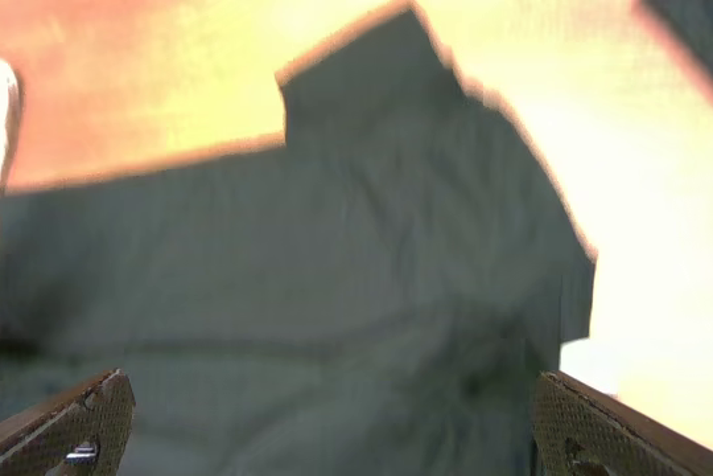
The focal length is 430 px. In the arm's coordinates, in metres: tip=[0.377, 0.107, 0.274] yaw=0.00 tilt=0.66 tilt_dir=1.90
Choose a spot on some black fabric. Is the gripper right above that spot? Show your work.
Black fabric: pixel (328, 286)
Where the gripper would land: (414, 337)
Gap right in the picture ~ -0.076 m
Gap up in the picture ~ 0.045 m
Picture right, in the arm's axes = (cos(yaw), sin(yaw)) = (cos(0.00), sin(0.00)) = (1.000, 0.000)
Picture up, in the arm's axes = (-sin(yaw), cos(yaw)) = (0.000, 1.000)
Move = gap right * picture right + gap up * picture up = -0.076 * (1.000, 0.000) + 0.045 * (0.000, 1.000) = (-0.076, 0.045) m
Goal = tip + move = (0.377, 0.107) + (-0.076, 0.045) = (0.301, 0.152) m
Length of the move = sqrt((-0.076)**2 + 0.045**2) = 0.088 m
Lined up (within 0.02 m)? 0.088 >= 0.02, so no
